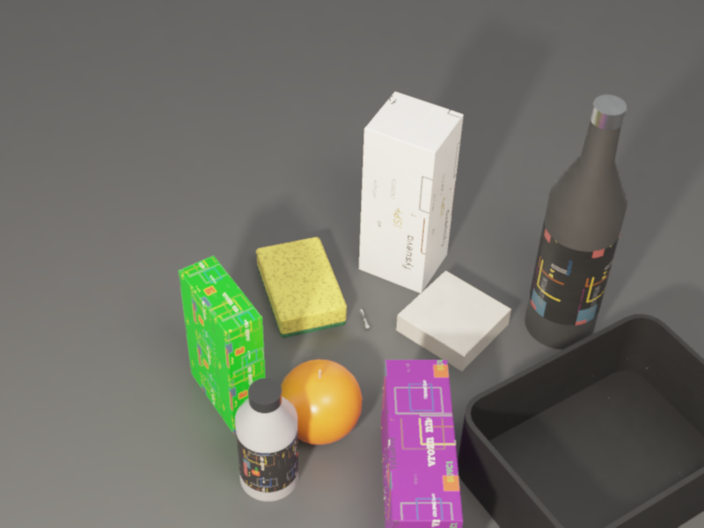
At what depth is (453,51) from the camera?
5.263ft

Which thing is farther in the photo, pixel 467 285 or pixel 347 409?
pixel 467 285

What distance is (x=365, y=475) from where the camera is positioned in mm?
1113

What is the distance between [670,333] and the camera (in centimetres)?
113.3

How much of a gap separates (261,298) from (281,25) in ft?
1.731

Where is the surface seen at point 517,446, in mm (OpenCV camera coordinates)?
(165, 181, 1137)

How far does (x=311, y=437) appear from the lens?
110.0 cm

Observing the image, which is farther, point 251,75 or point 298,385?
point 251,75

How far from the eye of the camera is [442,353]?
47.63 inches

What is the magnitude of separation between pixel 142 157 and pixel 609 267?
605 millimetres

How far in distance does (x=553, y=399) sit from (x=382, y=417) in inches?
7.05

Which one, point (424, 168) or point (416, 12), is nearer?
point (424, 168)

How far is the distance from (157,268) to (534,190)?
467 millimetres

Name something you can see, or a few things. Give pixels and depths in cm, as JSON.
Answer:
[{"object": "box", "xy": [419, 446], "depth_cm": 101.7}, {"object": "bottle", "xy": [267, 442], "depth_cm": 102.3}]

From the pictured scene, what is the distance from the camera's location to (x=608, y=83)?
1561 millimetres

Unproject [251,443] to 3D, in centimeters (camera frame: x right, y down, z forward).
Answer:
(-9.0, 16.2, 102.8)

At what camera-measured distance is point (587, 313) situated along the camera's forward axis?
1193 millimetres

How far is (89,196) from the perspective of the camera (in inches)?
54.33
